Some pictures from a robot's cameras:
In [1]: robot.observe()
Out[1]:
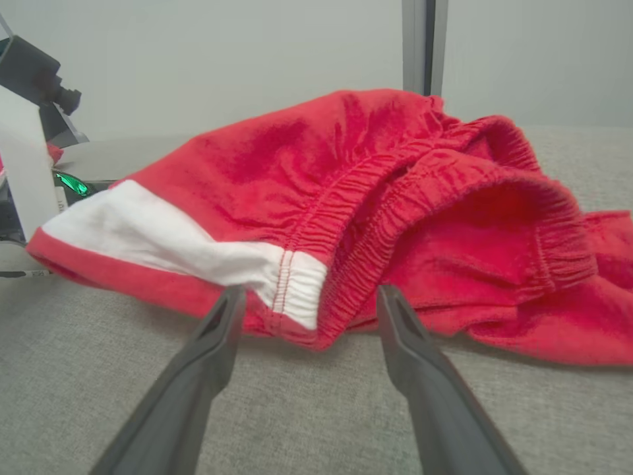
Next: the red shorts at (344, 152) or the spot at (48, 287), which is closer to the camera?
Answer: The red shorts at (344, 152).
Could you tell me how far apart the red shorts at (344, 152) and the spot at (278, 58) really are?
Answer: 0.601 meters.
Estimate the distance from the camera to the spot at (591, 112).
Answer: 0.521 meters.
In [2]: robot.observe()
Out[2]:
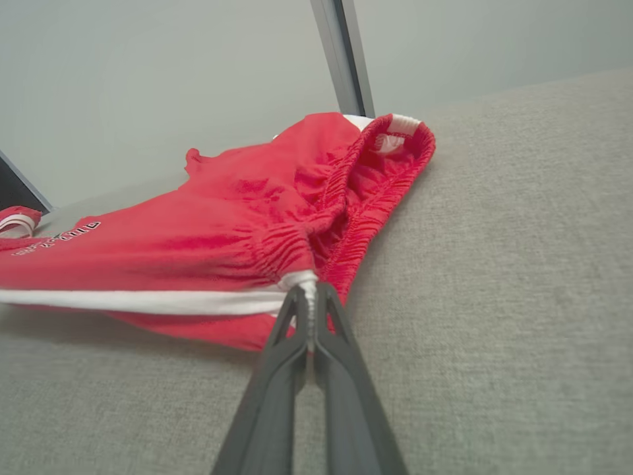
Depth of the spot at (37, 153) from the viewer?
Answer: 0.877 meters.
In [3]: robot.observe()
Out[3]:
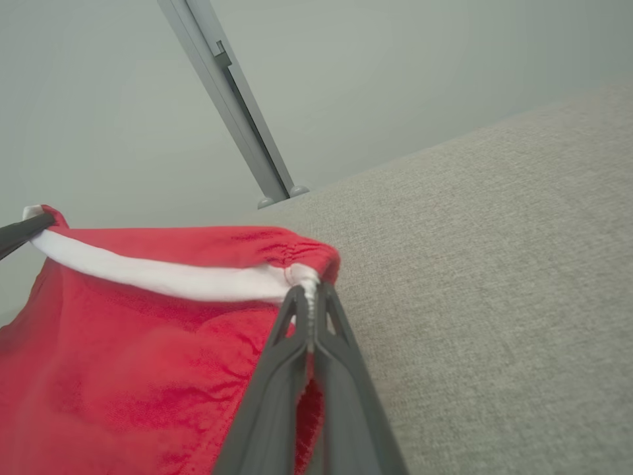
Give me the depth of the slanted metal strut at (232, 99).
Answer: 0.572 meters.
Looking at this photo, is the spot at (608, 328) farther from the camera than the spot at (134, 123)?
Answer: No.
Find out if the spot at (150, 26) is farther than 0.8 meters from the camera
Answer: No.
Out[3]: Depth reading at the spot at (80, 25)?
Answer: 0.494 meters.
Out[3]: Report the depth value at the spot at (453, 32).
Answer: 0.513 meters.
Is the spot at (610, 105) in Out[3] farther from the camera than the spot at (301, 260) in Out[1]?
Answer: Yes.
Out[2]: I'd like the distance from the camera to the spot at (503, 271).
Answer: 0.147 meters.
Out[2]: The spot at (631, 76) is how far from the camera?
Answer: 0.270 meters.
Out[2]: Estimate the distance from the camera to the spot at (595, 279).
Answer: 0.132 meters.
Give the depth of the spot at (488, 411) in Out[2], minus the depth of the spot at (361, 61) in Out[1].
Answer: -0.492 meters.
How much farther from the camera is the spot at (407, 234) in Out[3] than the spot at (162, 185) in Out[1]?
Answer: 0.077 meters.
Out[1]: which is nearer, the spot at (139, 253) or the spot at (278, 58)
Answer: The spot at (139, 253).
